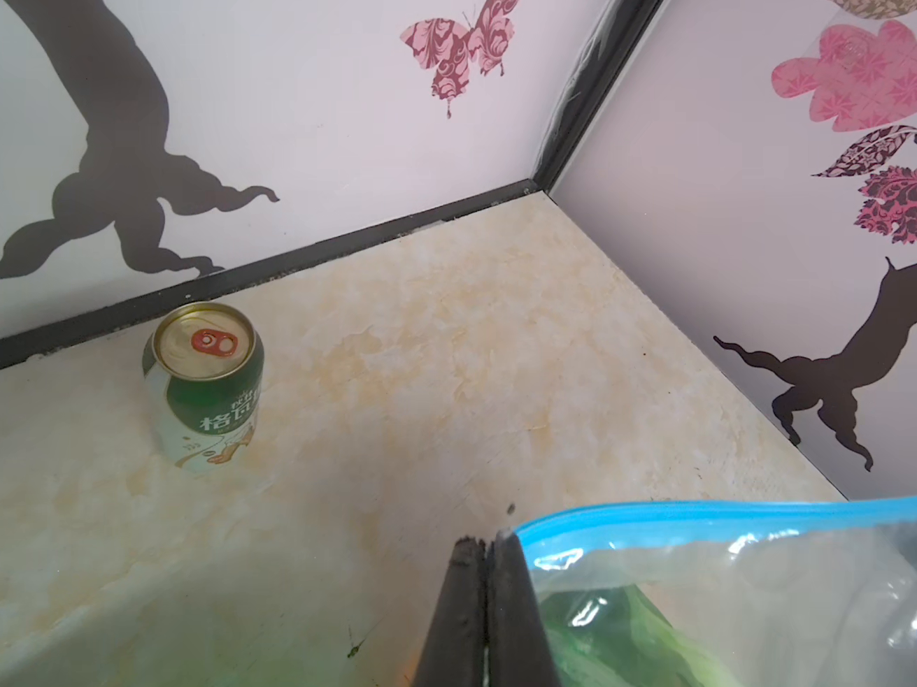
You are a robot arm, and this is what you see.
Input: how long the green drink can in real life
Roughly is fine.
Output: 4 in
Input: What's the camera depth reading for the green drink can? Roughly is fine.
Output: 11 in
